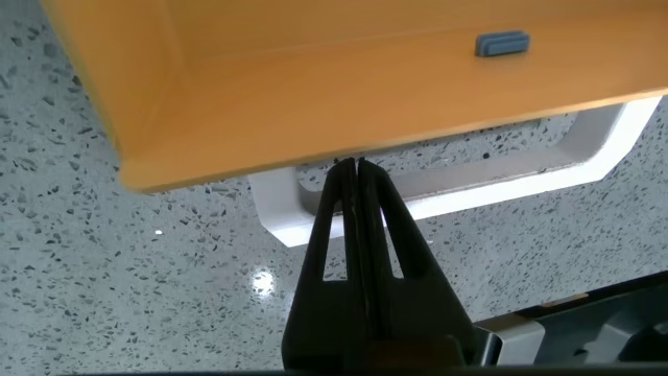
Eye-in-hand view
measured depth of the point at x=469, y=135 ... 15.7 centimeters
measured depth of the point at x=50, y=339 ... 16.9 centimeters
measured depth of the point at x=607, y=279 ... 27.4 centimeters
